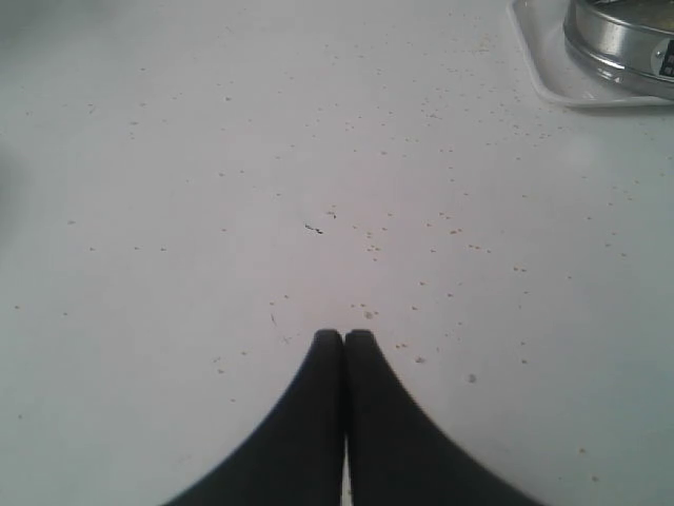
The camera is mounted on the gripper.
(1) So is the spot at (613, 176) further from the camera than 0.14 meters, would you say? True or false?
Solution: True.
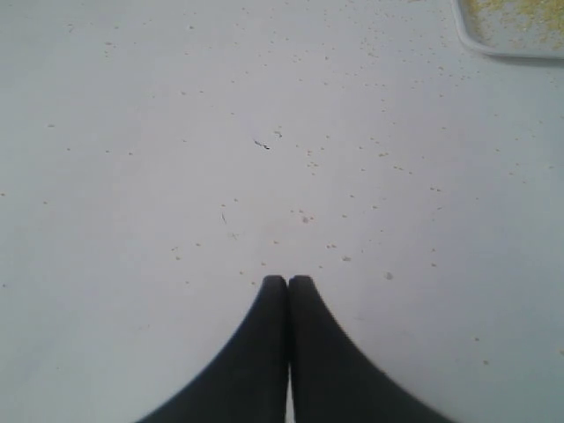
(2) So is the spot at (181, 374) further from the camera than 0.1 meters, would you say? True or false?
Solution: True.
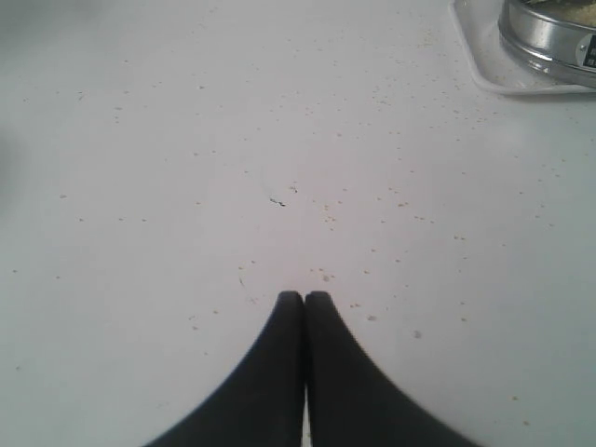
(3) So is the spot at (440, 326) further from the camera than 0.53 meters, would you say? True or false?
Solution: False.
